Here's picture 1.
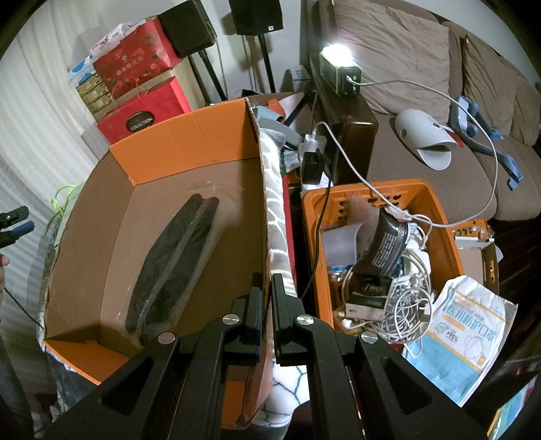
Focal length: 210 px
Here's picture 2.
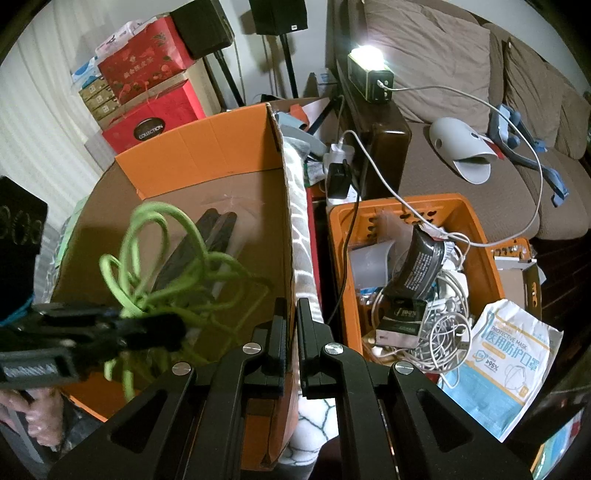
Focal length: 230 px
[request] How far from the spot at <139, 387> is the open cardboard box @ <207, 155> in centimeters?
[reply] 28.3 centimetres.
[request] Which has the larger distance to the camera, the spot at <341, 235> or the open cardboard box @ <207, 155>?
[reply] The spot at <341, 235>.
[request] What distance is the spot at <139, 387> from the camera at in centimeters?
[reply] 15.5 centimetres.
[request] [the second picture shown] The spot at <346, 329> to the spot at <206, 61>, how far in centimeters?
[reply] 102.6 centimetres.
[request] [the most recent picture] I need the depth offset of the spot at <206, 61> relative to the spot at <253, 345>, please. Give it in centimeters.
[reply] 57.1 centimetres.
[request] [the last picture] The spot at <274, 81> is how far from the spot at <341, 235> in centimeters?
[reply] 95.9 centimetres.
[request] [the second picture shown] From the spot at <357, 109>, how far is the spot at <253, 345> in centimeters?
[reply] 47.0 centimetres.
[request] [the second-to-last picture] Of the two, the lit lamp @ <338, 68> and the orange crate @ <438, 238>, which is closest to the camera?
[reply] The orange crate.
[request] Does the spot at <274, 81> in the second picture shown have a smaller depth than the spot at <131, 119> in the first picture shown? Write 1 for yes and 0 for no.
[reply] 0
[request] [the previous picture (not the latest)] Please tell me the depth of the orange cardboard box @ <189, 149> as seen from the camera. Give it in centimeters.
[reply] 27.7 centimetres.
